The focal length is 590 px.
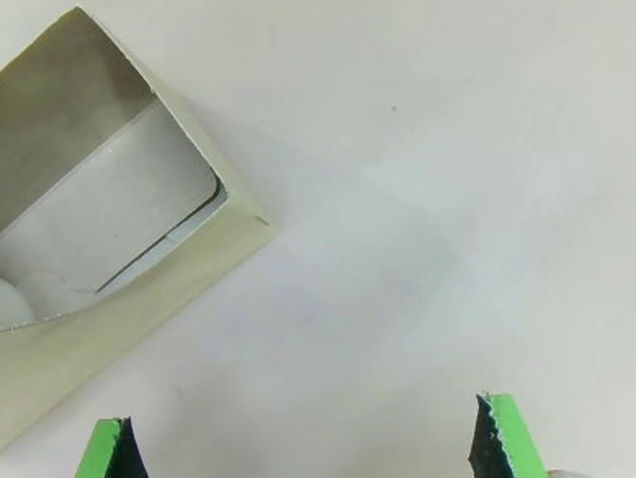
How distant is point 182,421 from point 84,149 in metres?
0.13

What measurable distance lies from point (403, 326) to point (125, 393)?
0.12 metres

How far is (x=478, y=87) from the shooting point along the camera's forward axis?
243 millimetres

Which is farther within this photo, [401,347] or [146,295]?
[401,347]

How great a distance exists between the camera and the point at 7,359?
15.0 centimetres

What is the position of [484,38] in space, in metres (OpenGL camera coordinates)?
(0.074, 0.088, -0.245)

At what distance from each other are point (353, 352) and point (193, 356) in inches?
2.64

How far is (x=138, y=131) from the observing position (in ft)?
0.84

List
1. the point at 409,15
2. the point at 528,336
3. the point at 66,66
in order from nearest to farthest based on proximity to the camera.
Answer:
the point at 66,66, the point at 528,336, the point at 409,15

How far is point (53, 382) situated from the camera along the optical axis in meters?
0.20

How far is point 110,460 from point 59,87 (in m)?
0.14

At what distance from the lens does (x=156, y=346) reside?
24.4 centimetres

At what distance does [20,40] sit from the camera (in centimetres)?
26.9

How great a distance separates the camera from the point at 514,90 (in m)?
0.24

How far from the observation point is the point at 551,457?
22.2cm

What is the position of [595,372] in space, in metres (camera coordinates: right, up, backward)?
(0.116, -0.054, -0.224)

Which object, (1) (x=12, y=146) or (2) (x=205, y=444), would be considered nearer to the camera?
(1) (x=12, y=146)
